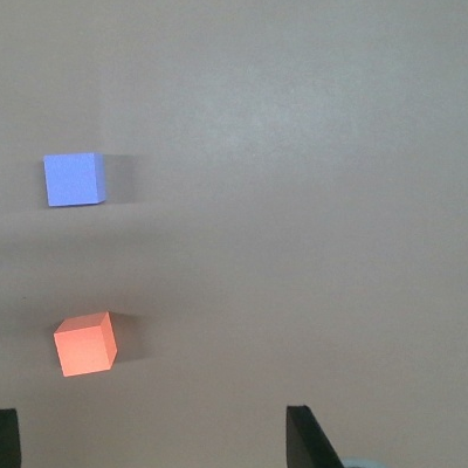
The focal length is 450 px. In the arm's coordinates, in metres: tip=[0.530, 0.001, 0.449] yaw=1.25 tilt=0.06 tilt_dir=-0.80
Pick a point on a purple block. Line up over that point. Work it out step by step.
Purple block: pixel (74, 179)
Spot straight below the gripper: (180, 238)
Error right in the image ≈ -0.123 m
Error up in the image ≈ 0.080 m
Image right, in the arm's axes = (cos(yaw), sin(yaw)) = (cos(1.25), sin(1.25)) = (0.315, 0.949)
Image up, in the arm's axes = (-sin(yaw), cos(yaw)) = (-0.949, 0.315)
Move = error right * image right + error up * image up = -0.123 * (0.315, 0.949) + 0.080 * (-0.949, 0.315) = (-0.115, -0.092) m
New position = tip + move = (0.530, 0.001) + (-0.115, -0.092) = (0.415, -0.091) m
Length of the move = sqrt((-0.115)^2 + (-0.092)^2) = 0.147 m
Lined up to begin with (within 0.02 m)? 0.147 >= 0.02, so no
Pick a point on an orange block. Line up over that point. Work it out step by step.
Orange block: pixel (85, 344)
Spot straight below the gripper: (180, 238)
Error right in the image ≈ -0.121 m
Error up in the image ≈ -0.127 m
Image right, in the arm's axes = (cos(yaw), sin(yaw)) = (cos(1.25), sin(1.25)) = (0.315, 0.949)
Image up, in the arm's axes = (-sin(yaw), cos(yaw)) = (-0.949, 0.315)
Move = error right * image right + error up * image up = -0.121 * (0.315, 0.949) + (-0.127) * (-0.949, 0.315) = (0.082, -0.155) m
New position = tip + move = (0.530, 0.001) + (0.082, -0.155) = (0.612, -0.154) m
Length of the move = sqrt(0.082^2 + (-0.155)^2) = 0.175 m
Lined up to begin with (within 0.02 m)? 0.175 >= 0.02, so no
